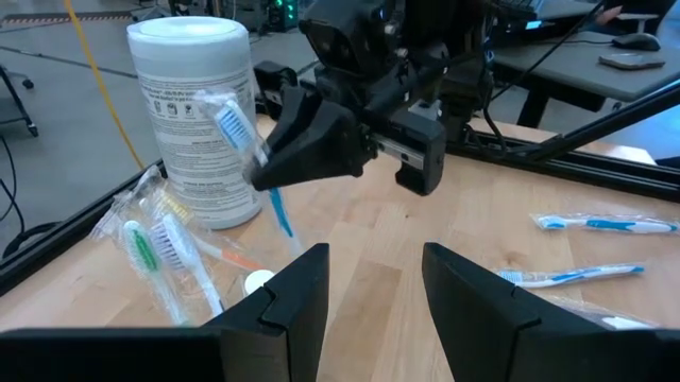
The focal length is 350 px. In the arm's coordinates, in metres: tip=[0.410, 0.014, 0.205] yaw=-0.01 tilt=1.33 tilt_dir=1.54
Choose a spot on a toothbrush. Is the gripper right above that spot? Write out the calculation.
Toothbrush: pixel (145, 261)
Going straight down, the gripper lands: below the picture
Offset right in the picture ≈ -0.104 m
Offset up in the picture ≈ 0.041 m
Picture right, in the arm's axes = (cos(yaw), sin(yaw)) = (cos(-0.01), sin(-0.01)) = (1.000, -0.010)
Picture up, in the arm's axes = (-sin(yaw), cos(yaw)) = (0.010, 1.000)
Move = offset right * picture right + offset up * picture up = -0.104 * (1.000, -0.010) + 0.041 * (0.010, 1.000) = (-0.104, 0.042) m
Target = tip + move = (0.410, 0.014) + (-0.104, 0.042) = (0.306, 0.056) m
Length of the move = sqrt((-0.104)^2 + 0.042^2) = 0.112 m
Lined up (within 0.02 m)? 0.112 >= 0.02, so no
